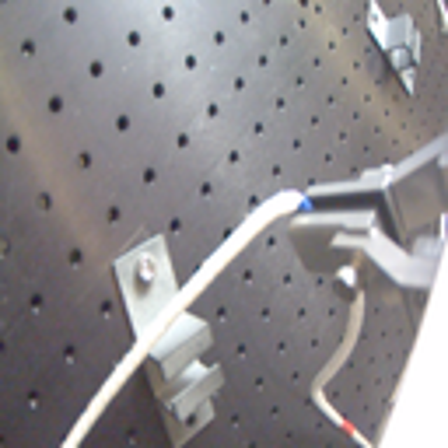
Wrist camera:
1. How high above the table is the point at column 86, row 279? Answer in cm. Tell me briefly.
Relative to the table, the height of the point at column 86, row 279 is 0.0 cm.
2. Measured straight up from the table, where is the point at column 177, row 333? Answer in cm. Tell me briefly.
The point at column 177, row 333 is 1.8 cm above the table.
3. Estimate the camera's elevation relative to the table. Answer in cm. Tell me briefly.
The lens's height over the table is 17.2 cm.
